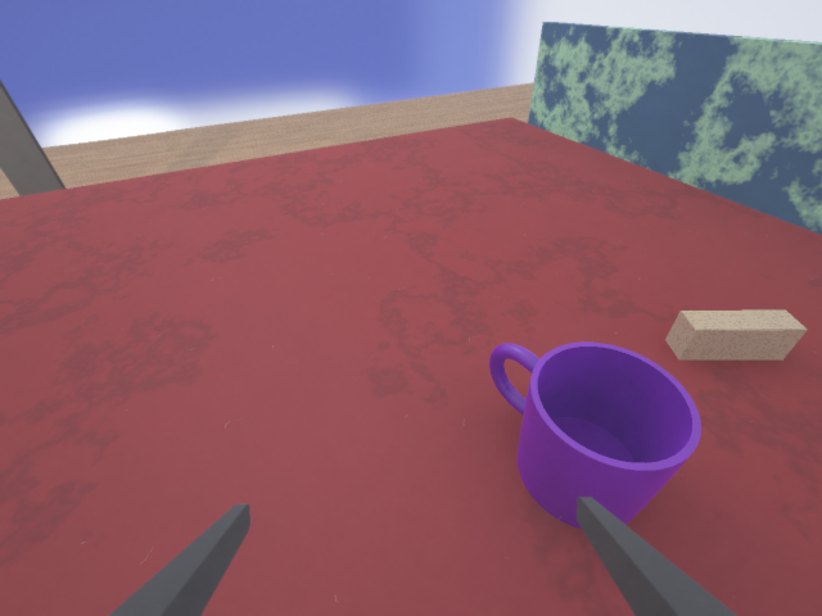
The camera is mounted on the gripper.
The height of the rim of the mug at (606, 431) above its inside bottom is 65 mm.
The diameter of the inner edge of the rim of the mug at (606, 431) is 72 mm.
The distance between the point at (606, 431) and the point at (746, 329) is 138 mm.
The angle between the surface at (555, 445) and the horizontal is 89°.
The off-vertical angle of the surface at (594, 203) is 90°.
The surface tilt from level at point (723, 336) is 89°.
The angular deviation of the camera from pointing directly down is 51°.
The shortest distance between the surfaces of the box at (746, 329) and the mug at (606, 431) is 100 mm.
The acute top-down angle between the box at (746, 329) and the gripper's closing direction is 2°.
